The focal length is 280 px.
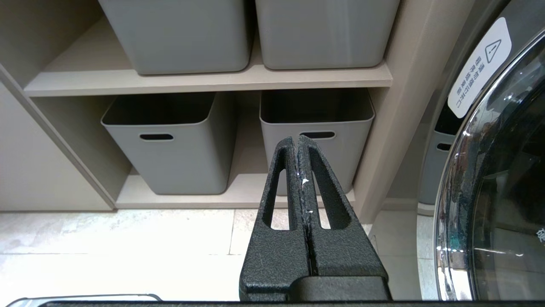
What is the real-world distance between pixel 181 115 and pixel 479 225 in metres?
0.822

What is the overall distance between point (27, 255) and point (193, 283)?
19.69 inches

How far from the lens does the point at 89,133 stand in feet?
2.366

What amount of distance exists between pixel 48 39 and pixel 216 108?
389 millimetres

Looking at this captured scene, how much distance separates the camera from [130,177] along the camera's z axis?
2.956ft

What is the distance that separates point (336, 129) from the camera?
24.27 inches

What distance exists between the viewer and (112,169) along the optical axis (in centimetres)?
82.2

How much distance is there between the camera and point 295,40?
1.609ft

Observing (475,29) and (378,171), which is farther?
(378,171)

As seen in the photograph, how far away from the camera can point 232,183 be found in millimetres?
874

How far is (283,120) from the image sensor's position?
907 mm

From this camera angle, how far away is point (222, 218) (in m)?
0.834

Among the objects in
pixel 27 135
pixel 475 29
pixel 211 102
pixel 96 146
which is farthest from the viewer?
pixel 211 102

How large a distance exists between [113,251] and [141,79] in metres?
0.514

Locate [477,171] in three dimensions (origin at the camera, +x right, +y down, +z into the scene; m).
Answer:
(0.223, 0.020, 0.300)

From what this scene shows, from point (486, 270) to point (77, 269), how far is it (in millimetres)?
906

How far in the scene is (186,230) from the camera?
2.670 feet

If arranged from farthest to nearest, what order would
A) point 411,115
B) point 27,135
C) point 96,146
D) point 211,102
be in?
point 211,102
point 96,146
point 27,135
point 411,115

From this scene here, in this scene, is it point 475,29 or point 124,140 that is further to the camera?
point 124,140

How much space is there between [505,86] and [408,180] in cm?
24.9

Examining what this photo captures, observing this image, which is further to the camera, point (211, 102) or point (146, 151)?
point (211, 102)

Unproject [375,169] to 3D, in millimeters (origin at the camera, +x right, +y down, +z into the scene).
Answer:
(233, 36, 632)

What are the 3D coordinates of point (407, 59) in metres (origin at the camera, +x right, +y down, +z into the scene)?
(0.221, -0.154, 0.455)
